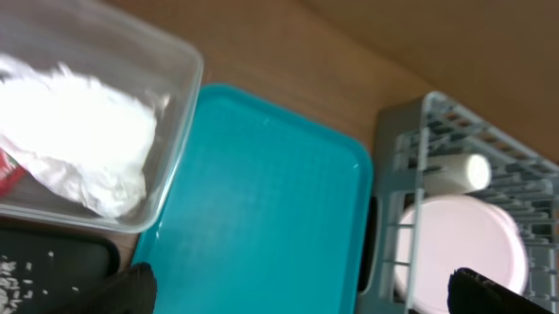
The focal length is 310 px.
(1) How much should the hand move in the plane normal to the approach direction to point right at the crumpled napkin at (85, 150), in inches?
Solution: Shift 8.5 inches left and 1.6 inches down.
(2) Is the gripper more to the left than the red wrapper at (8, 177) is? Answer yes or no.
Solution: no
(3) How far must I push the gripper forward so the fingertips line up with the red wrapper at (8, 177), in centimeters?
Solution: It's 18.2 centimeters.
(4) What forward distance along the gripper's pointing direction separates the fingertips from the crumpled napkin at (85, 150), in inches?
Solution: About 8.1 inches, forward only.
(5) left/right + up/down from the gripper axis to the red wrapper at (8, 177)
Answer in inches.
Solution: It's 10.9 inches left and 2.3 inches down in the gripper's frame.
